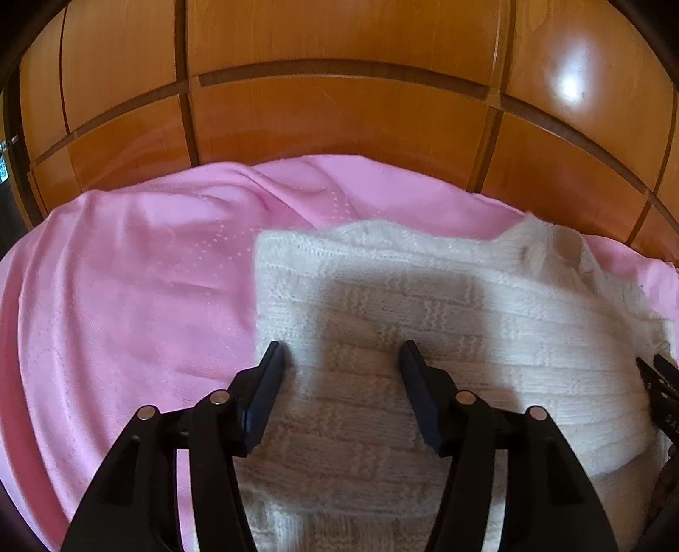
Question: What's farther from the viewpoint: the pink blanket at (127, 276) or the surface at (284, 281)?
Answer: pink blanket at (127, 276)

Question: How far away from the viewer does the surface at (239, 133) sit, in millimetres? A rough figure will do.
Answer: 315

Question: So how far is the wooden panelled wall at (339, 114) from the pink blanket at (127, 276), in millimetres? A rough figure will do.
Answer: 302

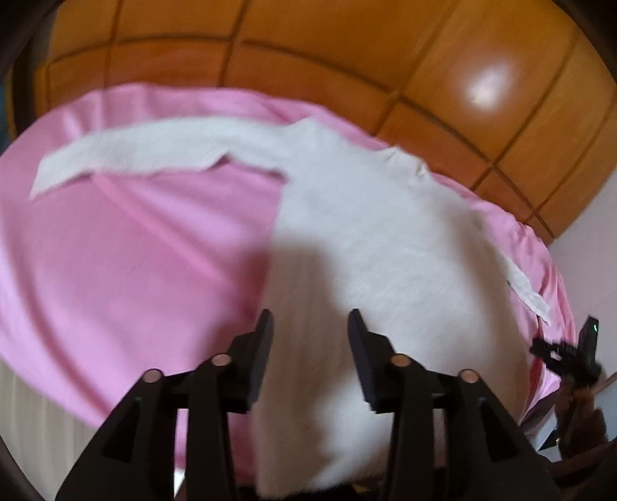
Question: What's farther from the viewpoint: the white garment at (378, 231) or the pink sheet at (135, 251)?
Answer: white garment

Question: How far away from the viewer does the surface at (252, 231) sit, in millimetres? A rough figure will do.
Answer: 247

Question: So how far is the white garment at (378, 231) from the surface at (248, 297), in millimetres? A rough figure will do.
Answer: 174

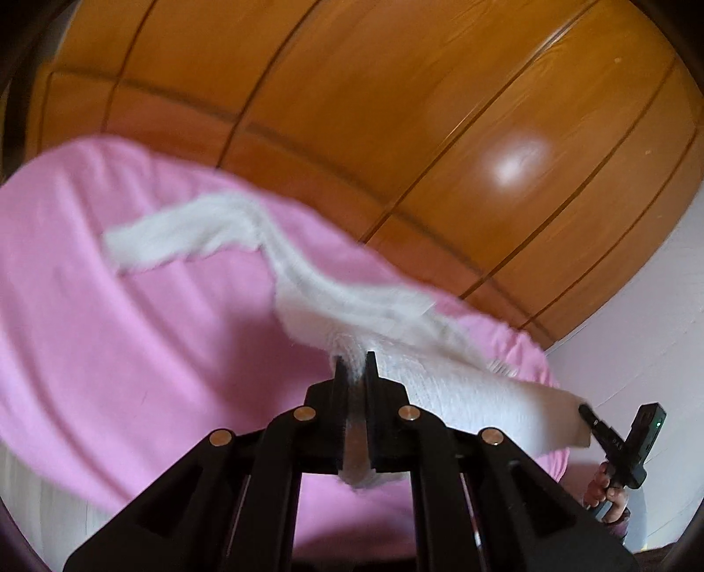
Question: What's farther from the viewpoint: the pink bed sheet at (132, 352) or the surface at (413, 281)?
Answer: surface at (413, 281)

Question: How far away from the viewer does the surface at (421, 287) sit, in millimetres? A rough figure will do.
Answer: 768

Question: So how far is the pink bed sheet at (132, 352) from the surface at (543, 335), in millimetres? A rough figure will do.
Answer: 1426

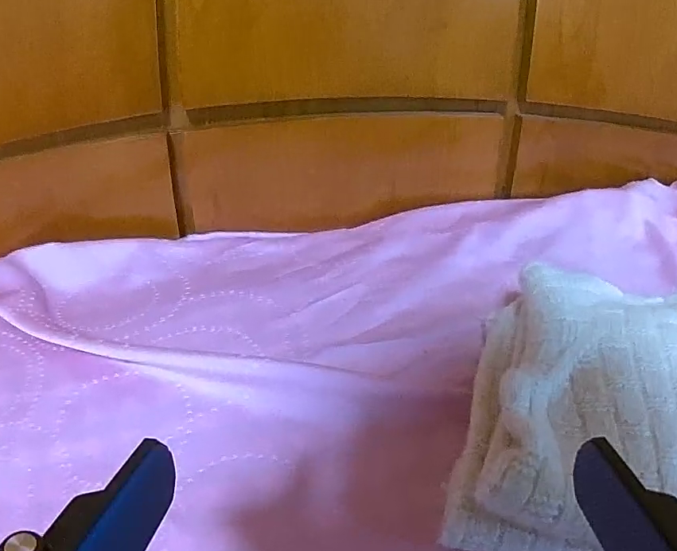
Question: What's farther from the viewpoint: the folded white knit garment at (635, 413) or the pink blanket at (134, 413)?
Answer: pink blanket

Question: How far away from the viewer does the surface at (360, 125) sit, in millimetres? A rough figure will do.
Answer: 519

Question: So how far is the pink blanket at (134, 413) from the wooden panelled wall at (293, 15), in millimetres? A rough figure will do.
Answer: 389

